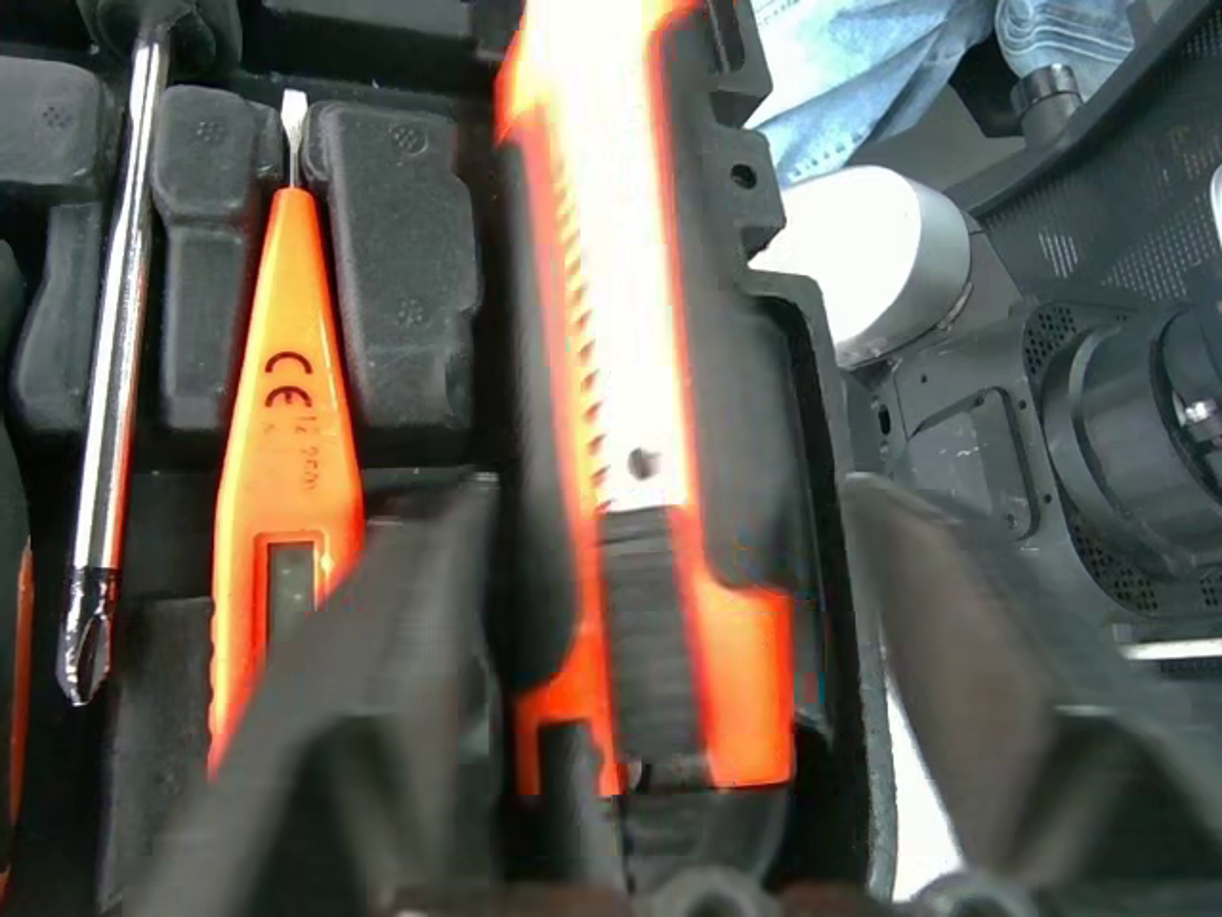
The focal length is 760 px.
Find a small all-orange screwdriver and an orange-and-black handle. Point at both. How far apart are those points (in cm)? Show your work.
Small all-orange screwdriver: at (291, 505), depth ≈ 9.1 cm
Orange-and-black handle: at (655, 648), depth ≈ 9.5 cm
Gap across the image ≈ 4.8 cm
Depth gap = 9.5 − 9.1 = 0.4 cm
Distance = √(gap across the image² + depth gap²) = √(4.8² + 0.4²) = 4.8 cm
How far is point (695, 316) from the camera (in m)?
0.108
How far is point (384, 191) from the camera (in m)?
0.108
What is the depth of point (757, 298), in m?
0.119
